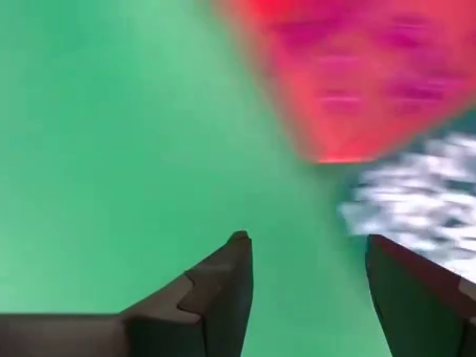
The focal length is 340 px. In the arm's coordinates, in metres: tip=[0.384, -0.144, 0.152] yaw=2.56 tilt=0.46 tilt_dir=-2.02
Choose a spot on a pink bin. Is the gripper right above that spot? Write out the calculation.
Pink bin: at (393, 72)
Where the gripper would land: (305, 233)
Offset right in the picture ≈ 0.066 m
Offset up in the picture ≈ 0.119 m
Picture right, in the arm's axes = (cos(yaw), sin(yaw)) = (cos(2.56), sin(2.56)) = (-0.836, 0.549)
Picture up, in the arm's axes = (-sin(yaw), cos(yaw)) = (-0.549, -0.836)
Move = offset right · picture right + offset up · picture up = 0.066 · (-0.836, 0.549) + 0.119 · (-0.549, -0.836) = (-0.121, -0.063) m
Goal = tip + move = (0.384, -0.144) + (-0.121, -0.063) = (0.263, -0.207) m
Distance to move = √((-0.121)² + (-0.063)²) = 0.136 m
Lined up (within 0.02 m)? 0.136 ≥ 0.02, so no
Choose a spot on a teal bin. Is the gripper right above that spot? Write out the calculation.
Teal bin: at (465, 220)
Where the gripper would land: (305, 233)
Offset right in the picture ≈ 0.115 m
Offset up in the picture ≈ 0.010 m
Picture right, in the arm's axes = (cos(yaw), sin(yaw)) = (cos(2.56), sin(2.56)) = (-0.836, 0.549)
Picture up, in the arm's axes = (-sin(yaw), cos(yaw)) = (-0.549, -0.836)
Move = offset right · picture right + offset up · picture up = 0.115 · (-0.836, 0.549) + 0.010 · (-0.549, -0.836) = (-0.102, 0.055) m
Goal = tip + move = (0.384, -0.144) + (-0.102, 0.055) = (0.282, -0.089) m
Distance to move = √((-0.102)² + 0.055²) = 0.116 m
Lined up (within 0.02 m)? 0.116 ≥ 0.02, so no
